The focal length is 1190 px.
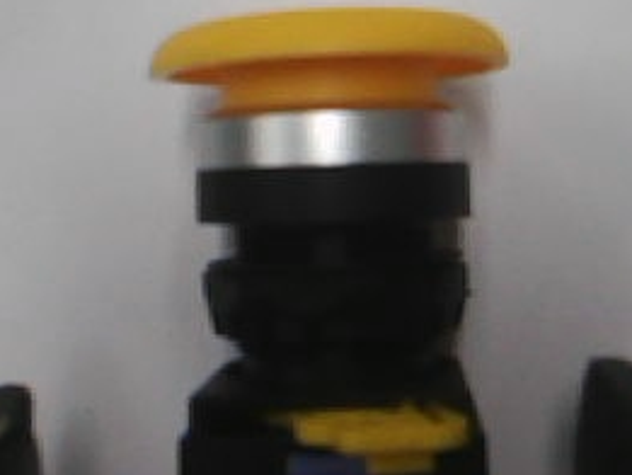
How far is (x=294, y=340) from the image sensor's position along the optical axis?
0.374 feet

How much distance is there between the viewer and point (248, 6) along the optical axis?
0.486ft

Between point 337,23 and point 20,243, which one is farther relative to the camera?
point 20,243

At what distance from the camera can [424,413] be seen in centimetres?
11.0

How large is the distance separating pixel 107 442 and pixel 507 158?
60 millimetres

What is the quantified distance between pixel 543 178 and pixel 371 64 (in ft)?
0.13

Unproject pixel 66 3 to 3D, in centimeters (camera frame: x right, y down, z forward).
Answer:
(-3.2, -3.0, 14.9)

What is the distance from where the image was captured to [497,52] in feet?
0.39

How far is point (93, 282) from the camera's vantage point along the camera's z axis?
15.0 centimetres

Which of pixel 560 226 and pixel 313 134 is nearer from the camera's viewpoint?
pixel 313 134

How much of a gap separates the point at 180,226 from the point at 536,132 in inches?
1.80

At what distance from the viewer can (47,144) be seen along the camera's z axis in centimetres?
15.0

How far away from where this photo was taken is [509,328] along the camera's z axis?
14.7 cm

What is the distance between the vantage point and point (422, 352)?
0.12 m

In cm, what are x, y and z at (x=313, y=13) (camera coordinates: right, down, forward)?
(0.0, -2.1, 11.0)

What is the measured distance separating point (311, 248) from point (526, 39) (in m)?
0.05

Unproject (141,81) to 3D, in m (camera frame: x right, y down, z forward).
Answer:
(-0.022, -0.020, 0.149)

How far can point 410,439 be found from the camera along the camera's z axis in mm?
105

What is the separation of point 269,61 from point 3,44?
5.4 centimetres

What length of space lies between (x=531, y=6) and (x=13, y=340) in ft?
0.25

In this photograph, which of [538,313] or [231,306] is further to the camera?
[538,313]
